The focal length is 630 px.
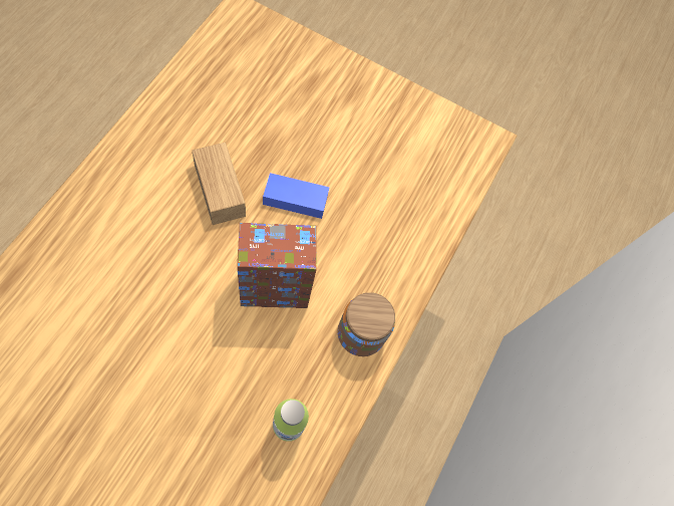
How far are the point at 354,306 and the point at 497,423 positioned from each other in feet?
2.394

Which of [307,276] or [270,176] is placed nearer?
[307,276]

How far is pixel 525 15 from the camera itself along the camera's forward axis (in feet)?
7.846

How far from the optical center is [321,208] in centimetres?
101.1

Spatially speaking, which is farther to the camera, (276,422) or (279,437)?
(279,437)

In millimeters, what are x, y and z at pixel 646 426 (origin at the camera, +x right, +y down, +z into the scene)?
(389, 218, 809)

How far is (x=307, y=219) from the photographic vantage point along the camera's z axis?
1033mm

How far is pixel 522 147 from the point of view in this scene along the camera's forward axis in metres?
2.158

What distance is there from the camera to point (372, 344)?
885 millimetres

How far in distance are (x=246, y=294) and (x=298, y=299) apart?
7.9 centimetres

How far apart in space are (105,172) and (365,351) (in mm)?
517

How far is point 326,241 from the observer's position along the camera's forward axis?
1021mm

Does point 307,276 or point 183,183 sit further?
point 183,183

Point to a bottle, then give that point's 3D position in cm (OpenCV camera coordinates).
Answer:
(290,420), at (-5.9, 21.0, 78.7)

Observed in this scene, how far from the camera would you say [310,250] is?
0.829 m

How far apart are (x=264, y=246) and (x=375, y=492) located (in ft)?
3.560

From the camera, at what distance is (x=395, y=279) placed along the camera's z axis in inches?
39.74

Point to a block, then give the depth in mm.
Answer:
[295,196], 1014 mm

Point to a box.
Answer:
[276,264]

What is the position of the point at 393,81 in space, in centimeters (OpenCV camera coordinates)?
(10.4, -31.4, 116.1)
